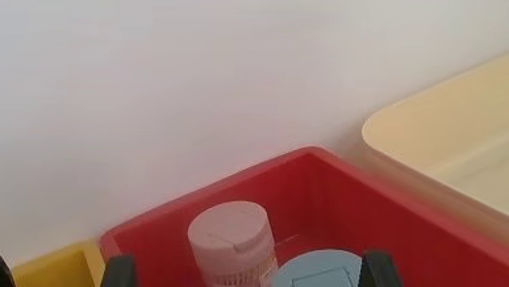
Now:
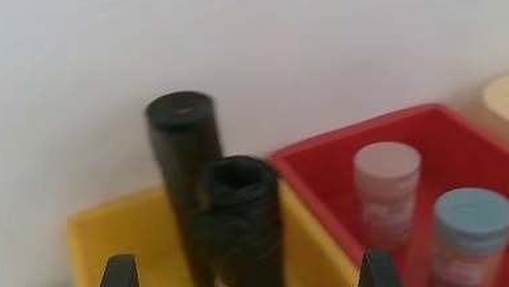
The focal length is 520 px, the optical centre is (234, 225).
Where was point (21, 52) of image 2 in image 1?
out of view
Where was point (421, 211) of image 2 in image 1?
hidden
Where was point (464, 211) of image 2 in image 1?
[310, 285]
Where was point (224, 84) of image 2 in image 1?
[5, 155]
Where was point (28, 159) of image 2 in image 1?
out of view
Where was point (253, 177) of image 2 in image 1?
out of view
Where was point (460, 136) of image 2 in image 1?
[338, 183]
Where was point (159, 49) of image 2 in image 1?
out of view
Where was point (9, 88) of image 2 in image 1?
out of view
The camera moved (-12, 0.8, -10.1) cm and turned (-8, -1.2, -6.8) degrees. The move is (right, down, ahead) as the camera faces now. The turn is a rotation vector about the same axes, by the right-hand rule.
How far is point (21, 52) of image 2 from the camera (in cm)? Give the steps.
Match in image 1: out of view, so can't triangulate
Estimated depth ≈ 34.2 cm
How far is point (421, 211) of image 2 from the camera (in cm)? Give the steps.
Match in image 1: hidden, so can't triangulate
Estimated depth ≈ 49.6 cm
